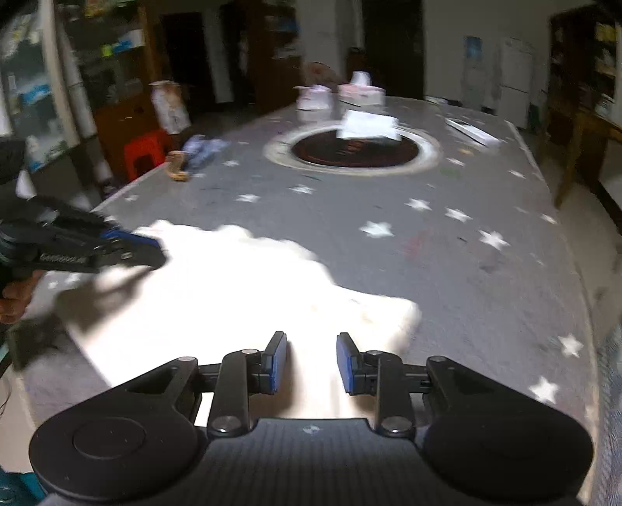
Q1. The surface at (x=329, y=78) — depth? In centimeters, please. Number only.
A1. 346.0

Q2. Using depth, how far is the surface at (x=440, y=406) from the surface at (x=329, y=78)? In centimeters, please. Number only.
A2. 437.7

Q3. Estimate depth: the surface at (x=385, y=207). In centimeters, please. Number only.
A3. 31.0

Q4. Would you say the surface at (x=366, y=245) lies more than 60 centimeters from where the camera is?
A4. No

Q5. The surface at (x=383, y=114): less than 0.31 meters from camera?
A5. No

